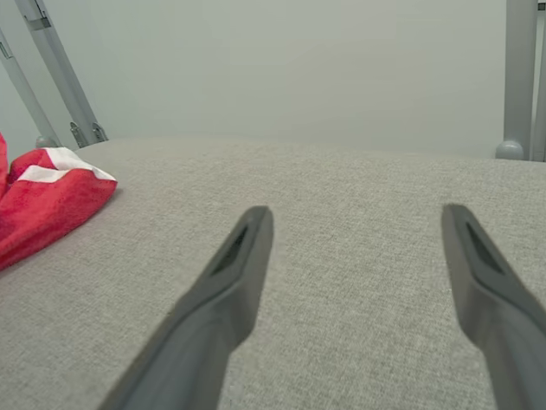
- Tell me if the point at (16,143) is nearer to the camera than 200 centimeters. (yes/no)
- yes
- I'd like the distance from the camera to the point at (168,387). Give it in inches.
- roughly 2.7 inches
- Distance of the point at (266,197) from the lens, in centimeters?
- roughly 32.4 centimeters
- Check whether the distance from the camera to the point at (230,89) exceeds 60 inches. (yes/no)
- no
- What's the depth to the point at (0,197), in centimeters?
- roughly 35.6 centimeters
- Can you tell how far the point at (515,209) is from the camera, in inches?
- roughly 9.5 inches
